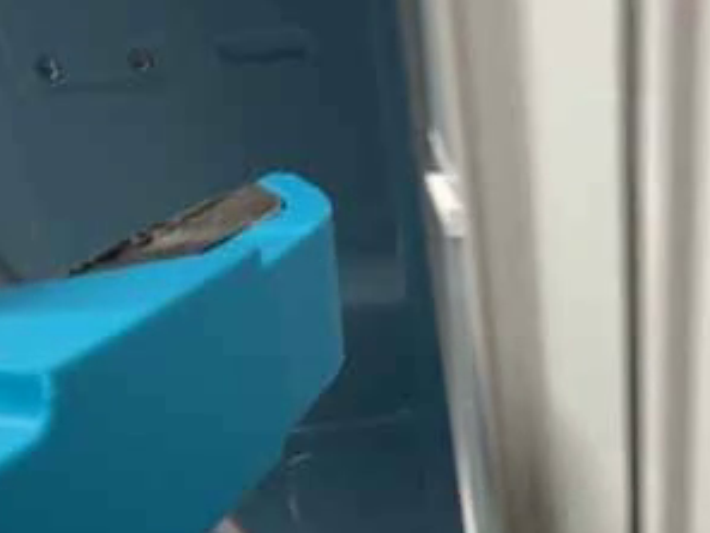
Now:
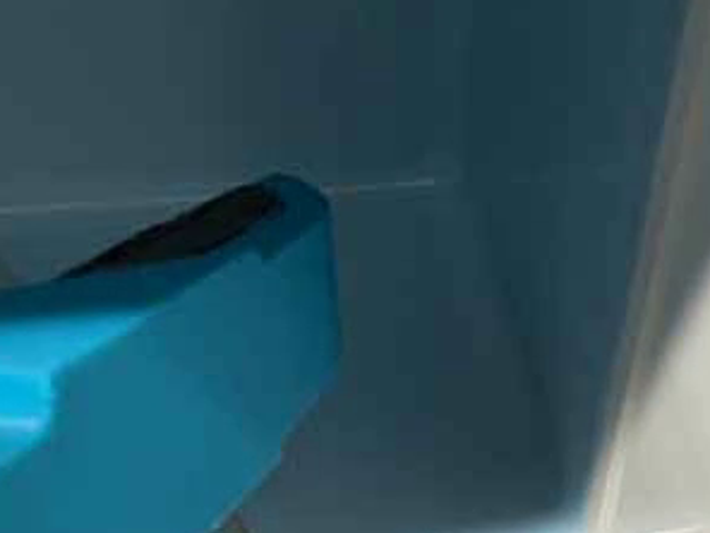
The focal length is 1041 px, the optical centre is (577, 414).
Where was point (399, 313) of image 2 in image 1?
[377, 478]
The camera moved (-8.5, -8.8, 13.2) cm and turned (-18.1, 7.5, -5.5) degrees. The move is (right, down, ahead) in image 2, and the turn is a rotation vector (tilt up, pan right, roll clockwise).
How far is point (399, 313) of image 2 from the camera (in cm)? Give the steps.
In image 1: (377, 478)
Lens distortion: small
Corrected for the turn = (377, 478) rotated by (18.1, -7.5, 5.5) degrees = (231, 111)
Shift in y = 111 − 313 = -202 px
Pixels from centre = 111 − 414 = -303 px
Depth = (focal length × move down − pixels from centre × move ahead) / shift = (1041 × (-8.8) − (-303) × 13.2) / (-202) = (-9160.8 − (-3999.6)) / (-202) = -5161.2 / (-202) = 25.6 cm
